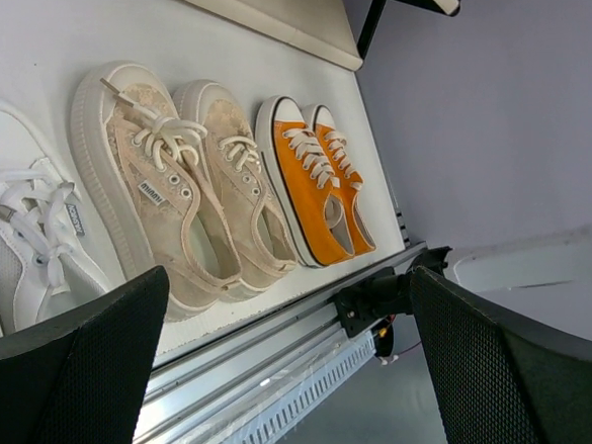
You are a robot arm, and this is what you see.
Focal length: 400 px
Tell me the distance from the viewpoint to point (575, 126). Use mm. 722 mm or so.
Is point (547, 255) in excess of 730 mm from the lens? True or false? false
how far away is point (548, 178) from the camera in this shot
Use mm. Looks like 758 mm.
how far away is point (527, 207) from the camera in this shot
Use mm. It's 786 mm away.
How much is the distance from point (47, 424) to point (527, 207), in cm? Somewhere around 87.8 cm.
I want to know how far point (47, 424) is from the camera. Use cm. Around 7.6 cm.
